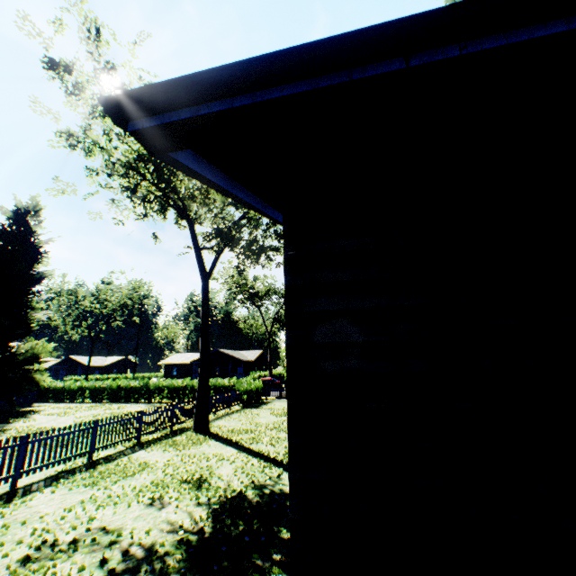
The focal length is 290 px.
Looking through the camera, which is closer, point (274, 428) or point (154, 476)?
point (154, 476)

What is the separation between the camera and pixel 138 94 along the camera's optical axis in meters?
1.40

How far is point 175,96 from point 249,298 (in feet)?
154

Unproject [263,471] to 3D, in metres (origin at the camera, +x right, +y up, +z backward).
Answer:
(-0.77, -5.70, -8.97)

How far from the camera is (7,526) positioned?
6125mm

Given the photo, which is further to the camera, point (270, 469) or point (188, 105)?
point (270, 469)

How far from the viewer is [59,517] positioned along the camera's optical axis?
21.3ft

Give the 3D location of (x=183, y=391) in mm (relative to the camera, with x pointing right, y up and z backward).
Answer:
(-10353, -10264, -28438)

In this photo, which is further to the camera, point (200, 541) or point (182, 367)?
point (182, 367)

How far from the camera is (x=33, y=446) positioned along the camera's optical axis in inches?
350

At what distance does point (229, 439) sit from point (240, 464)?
11.6ft

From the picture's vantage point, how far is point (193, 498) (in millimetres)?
7297

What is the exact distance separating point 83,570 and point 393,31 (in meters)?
7.71

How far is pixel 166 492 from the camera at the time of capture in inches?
300

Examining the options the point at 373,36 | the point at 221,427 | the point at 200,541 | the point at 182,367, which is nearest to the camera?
the point at 373,36

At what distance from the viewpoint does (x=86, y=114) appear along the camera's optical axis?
57.9 feet

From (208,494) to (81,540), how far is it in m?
2.69

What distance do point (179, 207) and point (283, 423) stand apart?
15672mm

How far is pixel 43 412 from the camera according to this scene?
23.5 meters

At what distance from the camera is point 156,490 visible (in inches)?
304

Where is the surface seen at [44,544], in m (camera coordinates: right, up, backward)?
(-4.66, -4.90, -5.51)

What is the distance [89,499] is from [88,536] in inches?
75.1

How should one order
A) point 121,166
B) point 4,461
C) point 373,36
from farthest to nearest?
point 121,166 > point 4,461 > point 373,36
